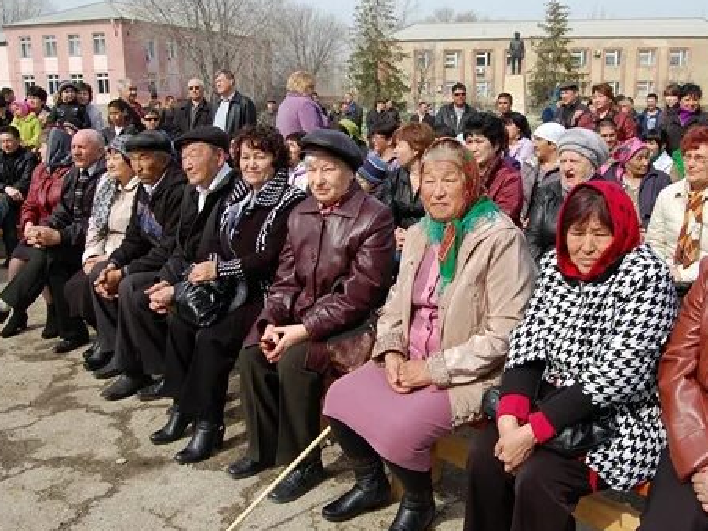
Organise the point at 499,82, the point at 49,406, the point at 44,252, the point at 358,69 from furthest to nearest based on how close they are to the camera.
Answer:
the point at 499,82 → the point at 358,69 → the point at 44,252 → the point at 49,406

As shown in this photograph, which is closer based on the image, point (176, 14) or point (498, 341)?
point (498, 341)

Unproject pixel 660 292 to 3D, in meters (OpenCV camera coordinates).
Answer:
(1.03, 0.09, 2.42)

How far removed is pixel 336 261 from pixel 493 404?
1168 millimetres

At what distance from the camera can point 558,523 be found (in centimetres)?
237

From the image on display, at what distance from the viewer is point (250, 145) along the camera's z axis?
13.2 ft

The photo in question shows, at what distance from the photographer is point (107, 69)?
181ft

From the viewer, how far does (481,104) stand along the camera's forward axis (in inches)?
1990

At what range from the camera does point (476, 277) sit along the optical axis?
2950 mm

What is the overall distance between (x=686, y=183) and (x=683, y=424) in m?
2.23

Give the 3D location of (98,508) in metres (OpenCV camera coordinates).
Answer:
(-1.15, 1.09, 3.38)

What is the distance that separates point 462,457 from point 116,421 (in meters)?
2.22

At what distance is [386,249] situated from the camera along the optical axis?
354 centimetres

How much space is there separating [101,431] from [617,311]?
297 centimetres

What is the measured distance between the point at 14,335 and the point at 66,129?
2.61 meters

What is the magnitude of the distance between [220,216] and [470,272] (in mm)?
1766

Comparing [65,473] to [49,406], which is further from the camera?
[49,406]

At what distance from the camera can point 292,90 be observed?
7017 mm

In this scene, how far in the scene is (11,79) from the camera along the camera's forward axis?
5934cm

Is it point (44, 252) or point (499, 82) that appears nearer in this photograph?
point (44, 252)

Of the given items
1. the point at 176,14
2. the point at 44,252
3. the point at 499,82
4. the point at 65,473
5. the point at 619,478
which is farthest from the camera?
the point at 499,82

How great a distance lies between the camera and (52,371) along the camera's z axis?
16.7 feet

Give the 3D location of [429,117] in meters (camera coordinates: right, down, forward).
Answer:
(1.47, -2.88, 14.32)
